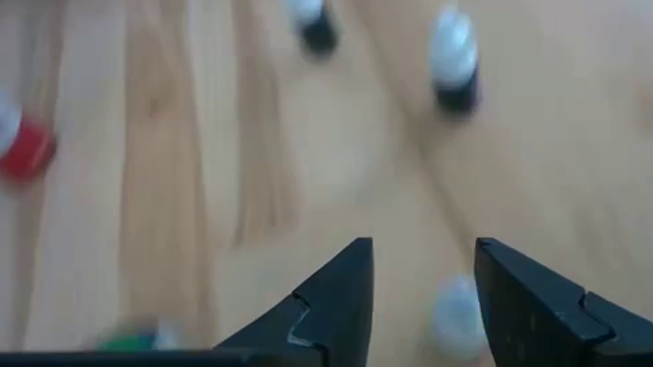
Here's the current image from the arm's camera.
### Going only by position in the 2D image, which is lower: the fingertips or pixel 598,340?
Pixel 598,340

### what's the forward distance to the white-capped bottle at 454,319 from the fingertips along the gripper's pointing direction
29 mm

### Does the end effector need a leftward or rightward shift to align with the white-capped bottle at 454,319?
Right

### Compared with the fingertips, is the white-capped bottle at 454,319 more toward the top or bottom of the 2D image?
Bottom

